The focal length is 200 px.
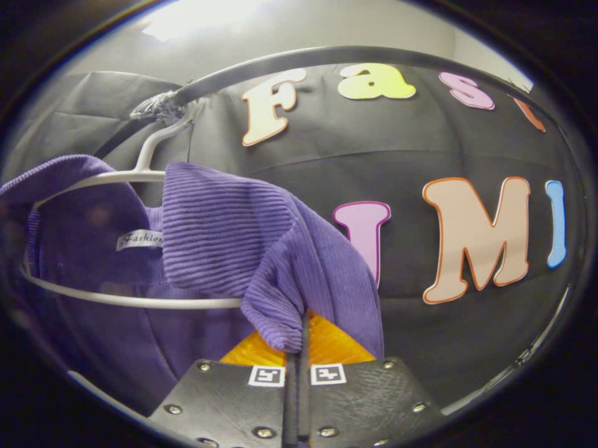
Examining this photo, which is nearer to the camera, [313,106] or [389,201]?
[389,201]

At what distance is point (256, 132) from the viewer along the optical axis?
556 millimetres

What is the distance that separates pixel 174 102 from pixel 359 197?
382mm

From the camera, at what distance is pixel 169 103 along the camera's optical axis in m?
0.104

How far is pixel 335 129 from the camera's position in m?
0.453

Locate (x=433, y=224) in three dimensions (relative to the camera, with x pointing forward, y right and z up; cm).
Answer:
(33.8, 27.4, 0.1)

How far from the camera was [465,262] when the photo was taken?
30.0cm

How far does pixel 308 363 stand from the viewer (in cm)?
7.0

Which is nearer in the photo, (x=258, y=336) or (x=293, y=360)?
(x=293, y=360)

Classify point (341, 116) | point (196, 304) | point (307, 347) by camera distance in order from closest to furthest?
point (307, 347), point (196, 304), point (341, 116)

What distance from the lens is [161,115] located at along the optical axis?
0.359ft

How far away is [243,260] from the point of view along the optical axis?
0.116 metres

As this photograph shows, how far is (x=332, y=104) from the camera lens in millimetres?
470

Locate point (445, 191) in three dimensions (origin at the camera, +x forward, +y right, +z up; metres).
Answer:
(0.313, 0.292, 0.075)

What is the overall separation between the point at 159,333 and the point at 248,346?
84mm

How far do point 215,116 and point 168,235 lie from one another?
82.4cm

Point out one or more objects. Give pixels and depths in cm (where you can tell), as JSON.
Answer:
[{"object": "white hanger", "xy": [108, 180]}, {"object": "sweater", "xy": [245, 249], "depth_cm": 11.7}]

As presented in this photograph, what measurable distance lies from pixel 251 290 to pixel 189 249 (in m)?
0.045
